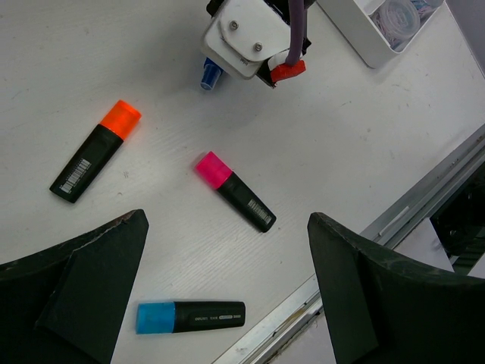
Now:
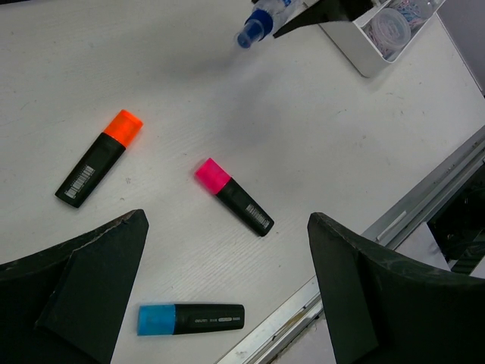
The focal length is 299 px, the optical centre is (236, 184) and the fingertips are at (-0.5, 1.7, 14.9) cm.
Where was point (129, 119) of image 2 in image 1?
[127, 110]
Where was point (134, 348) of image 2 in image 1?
[133, 346]
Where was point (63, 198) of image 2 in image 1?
[58, 193]
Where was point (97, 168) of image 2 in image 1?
[93, 161]
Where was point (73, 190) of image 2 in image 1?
[68, 185]
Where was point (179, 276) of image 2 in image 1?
[179, 273]
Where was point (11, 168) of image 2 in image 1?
[3, 161]
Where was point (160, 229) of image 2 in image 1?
[159, 224]
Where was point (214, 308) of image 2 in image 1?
[214, 305]
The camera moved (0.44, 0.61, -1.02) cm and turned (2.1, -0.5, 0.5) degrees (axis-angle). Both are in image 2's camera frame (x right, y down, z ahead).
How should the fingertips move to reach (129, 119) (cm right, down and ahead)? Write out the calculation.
In image 1: (127, 110)
Lens distortion: small
Corrected for the turn = (127, 110) rotated by (-2.1, 0.5, -0.5) degrees = (130, 123)
Shift in y = 123 − 119 = 4 px, too small to triangulate
Depth ≈ 29.6 cm
Right of the camera = (x − centre x) × depth ÷ focal length = (129 − 236) × 29.6 ÷ 299 = -10.6 cm
Down from the camera = (y − centre y) × depth ÷ focal length = (119 − 184) × 29.6 ÷ 299 = -6.4 cm
Offset = (right, down, depth) − fingertips = (-10.6, -6.4, 29.6) − (-0.5, 1.7, 14.9) = (-10.1, -8.1, 14.7) cm
Between the fingers? no
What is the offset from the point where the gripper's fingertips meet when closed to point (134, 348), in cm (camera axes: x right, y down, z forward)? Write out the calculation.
In image 1: (133, 346)
Lens distortion: small
Corrected for the turn = (133, 346) rotated by (-2.1, 0.5, -0.5) degrees = (135, 361)
Shift in y = 361 − 348 = 13 px
Pixels from centre = 361 − 184 = 177 px
Depth = (focal length × move down − pixels from centre × move ahead) ÷ shift = (299 × 0.61 − 177 × (-1.02)) ÷ 13 = (182.39 − (-180.54)) ÷ 13 = 362.93 ÷ 13 = 27.9 cm
Right of the camera ≈ -9.7 cm
Down from the camera ≈ 15.5 cm
Offset = (right, down, depth) − fingertips = (-9.7, 15.5, 27.9) − (-0.5, 1.7, 14.9) = (-9.2, 13.8, 13.0) cm
Between the fingers? no
